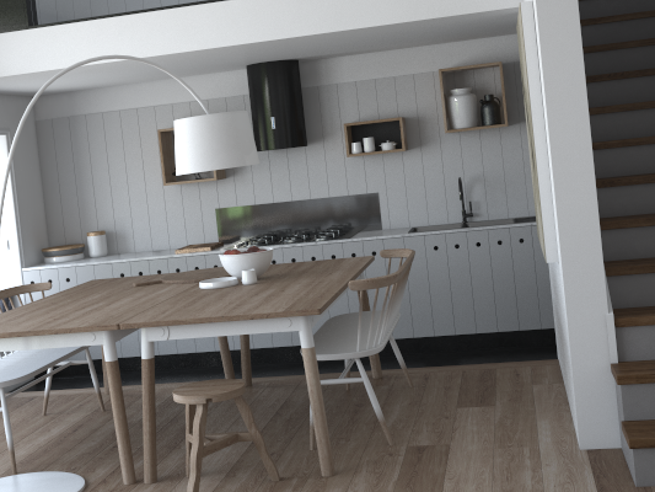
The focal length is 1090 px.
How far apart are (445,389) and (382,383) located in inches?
18.2

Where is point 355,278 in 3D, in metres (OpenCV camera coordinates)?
(0.15, 0.17, 5.90)

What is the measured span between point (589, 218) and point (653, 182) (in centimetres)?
92

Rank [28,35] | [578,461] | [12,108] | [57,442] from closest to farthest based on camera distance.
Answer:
[578,461] → [57,442] → [28,35] → [12,108]

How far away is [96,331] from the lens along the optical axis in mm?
5023

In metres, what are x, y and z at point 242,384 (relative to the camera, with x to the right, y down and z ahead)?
(-0.37, 0.61, 4.81)

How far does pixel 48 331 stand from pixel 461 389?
96.9 inches

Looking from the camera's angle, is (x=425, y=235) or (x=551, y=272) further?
(x=425, y=235)

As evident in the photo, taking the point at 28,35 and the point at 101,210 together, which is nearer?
the point at 28,35

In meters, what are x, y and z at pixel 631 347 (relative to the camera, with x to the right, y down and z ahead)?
(1.32, 0.44, 4.87)

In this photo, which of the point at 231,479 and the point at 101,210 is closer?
the point at 231,479

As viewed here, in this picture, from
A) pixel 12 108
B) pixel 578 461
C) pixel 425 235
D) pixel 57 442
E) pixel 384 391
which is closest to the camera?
pixel 578 461

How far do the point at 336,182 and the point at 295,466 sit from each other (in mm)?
3931

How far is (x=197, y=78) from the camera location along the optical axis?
28.8 ft

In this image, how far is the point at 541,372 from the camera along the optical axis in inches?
257

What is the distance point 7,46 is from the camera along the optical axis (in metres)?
7.01

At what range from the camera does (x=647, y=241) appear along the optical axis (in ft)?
17.5

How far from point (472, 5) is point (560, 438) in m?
2.71

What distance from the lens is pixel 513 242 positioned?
7.95 m

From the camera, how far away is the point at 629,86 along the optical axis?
6.34 meters

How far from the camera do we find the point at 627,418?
4.63 meters

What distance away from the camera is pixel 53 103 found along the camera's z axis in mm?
9004

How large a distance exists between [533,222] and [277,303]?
11.1 feet
